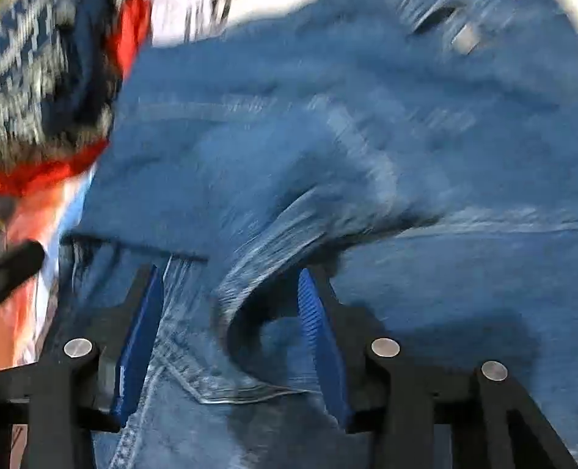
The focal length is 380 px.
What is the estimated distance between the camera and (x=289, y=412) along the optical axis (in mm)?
161

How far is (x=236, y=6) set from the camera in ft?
0.937

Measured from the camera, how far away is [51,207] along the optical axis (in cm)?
34.9

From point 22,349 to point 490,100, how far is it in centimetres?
43.6

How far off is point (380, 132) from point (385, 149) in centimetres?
1.2

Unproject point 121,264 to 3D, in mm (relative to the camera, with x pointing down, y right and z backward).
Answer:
(21, -104, -218)

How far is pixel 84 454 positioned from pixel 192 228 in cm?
17.0

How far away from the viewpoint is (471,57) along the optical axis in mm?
211

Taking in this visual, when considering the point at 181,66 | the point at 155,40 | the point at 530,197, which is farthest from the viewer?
the point at 155,40

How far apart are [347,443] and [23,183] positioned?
0.438 metres

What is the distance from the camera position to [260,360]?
0.166 meters

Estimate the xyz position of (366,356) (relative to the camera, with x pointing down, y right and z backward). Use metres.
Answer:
(0.027, 0.018, -0.078)

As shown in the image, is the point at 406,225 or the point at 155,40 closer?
the point at 406,225

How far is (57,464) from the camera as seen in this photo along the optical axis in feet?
0.143

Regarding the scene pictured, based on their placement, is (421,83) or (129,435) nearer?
(129,435)

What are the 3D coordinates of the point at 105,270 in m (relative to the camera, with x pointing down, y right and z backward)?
(0.026, -0.116, -0.219)

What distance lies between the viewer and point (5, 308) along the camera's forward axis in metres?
0.293

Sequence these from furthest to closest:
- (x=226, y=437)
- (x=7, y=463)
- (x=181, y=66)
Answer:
(x=181, y=66) > (x=226, y=437) > (x=7, y=463)

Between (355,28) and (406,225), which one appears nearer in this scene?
(406,225)

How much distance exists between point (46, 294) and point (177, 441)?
21.3 cm

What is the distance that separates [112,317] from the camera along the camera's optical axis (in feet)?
0.274

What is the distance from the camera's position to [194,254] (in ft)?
0.681

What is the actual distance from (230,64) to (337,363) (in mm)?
232
